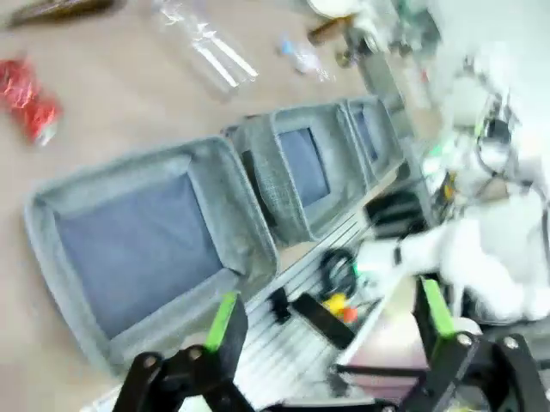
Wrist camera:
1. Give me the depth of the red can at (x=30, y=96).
264 millimeters
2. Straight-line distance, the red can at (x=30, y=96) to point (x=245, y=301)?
378 millimeters
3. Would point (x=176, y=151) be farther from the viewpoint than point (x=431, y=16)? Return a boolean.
false
